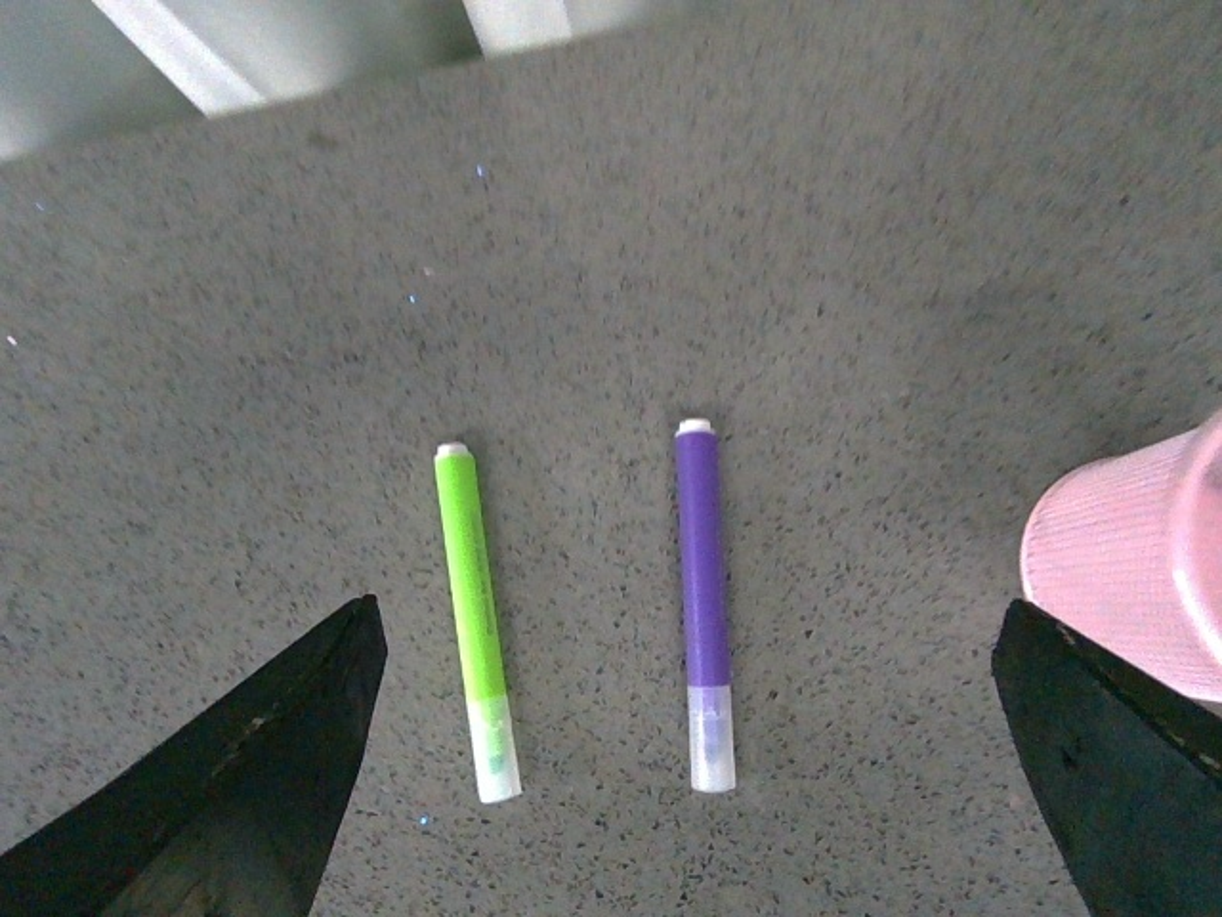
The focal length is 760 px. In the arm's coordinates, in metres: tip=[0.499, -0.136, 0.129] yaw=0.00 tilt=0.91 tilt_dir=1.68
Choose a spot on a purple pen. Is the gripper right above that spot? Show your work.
Purple pen: pixel (711, 725)
Going straight down, the gripper lands at: (696, 719)
Gap right in the image ≈ 0.005 m
Gap up in the image ≈ -0.002 m
Image right, in the arm's axes = (cos(yaw), sin(yaw)) = (cos(0.00), sin(0.00)) = (1.000, 0.000)
Image up, in the arm's axes = (-sin(yaw), cos(yaw)) = (0.000, 1.000)
Move = gap right · image right + gap up · image up = 0.005 · (1.000, 0.000) + (-0.002) · (0.000, 1.000) = (0.005, -0.002) m
Goal = tip + move = (0.499, -0.136) + (0.005, -0.002) = (0.504, -0.138) m
Distance to move = √(0.005² + (-0.002)²) = 0.005 m
Lined up (within 0.02 m)? 0.005 < 0.02, so yes
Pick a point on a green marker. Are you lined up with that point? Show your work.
Green marker: pixel (499, 782)
Going straight down, the gripper lands at: (696, 719)
Gap right in the image ≈ -0.070 m
Gap up in the image ≈ -0.022 m
Image right, in the arm's axes = (cos(yaw), sin(yaw)) = (cos(0.00), sin(0.00)) = (1.000, 0.000)
Image up, in the arm's axes = (-sin(yaw), cos(yaw)) = (0.000, 1.000)
Move = gap right · image right + gap up · image up = -0.070 · (1.000, 0.000) + (-0.022) · (0.000, 1.000) = (-0.070, -0.022) m
Goal = tip + move = (0.499, -0.136) + (-0.070, -0.022) = (0.429, -0.158) m
Distance to move = √((-0.070)² + (-0.022)²) = 0.073 m
Lined up (within 0.02 m)? 0.073 ≥ 0.02, so no
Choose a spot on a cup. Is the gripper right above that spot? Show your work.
Cup: pixel (1121, 539)
Going straight down, the gripper lands at: (696, 719)
Gap right in the image ≈ 0.119 m
Gap up in the image ≈ 0.044 m
Image right, in the arm's axes = (cos(yaw), sin(yaw)) = (cos(0.00), sin(0.00)) = (1.000, 0.000)
Image up, in the arm's axes = (-sin(yaw), cos(yaw)) = (0.000, 1.000)
Move = gap right · image right + gap up · image up = 0.119 · (1.000, 0.000) + 0.044 · (0.000, 1.000) = (0.119, 0.044) m
Goal = tip + move = (0.499, -0.136) + (0.119, 0.044) = (0.618, -0.092) m
Distance to move = √(0.119² + 0.044²) = 0.127 m
Lined up (within 0.02 m)? 0.127 ≥ 0.02, so no
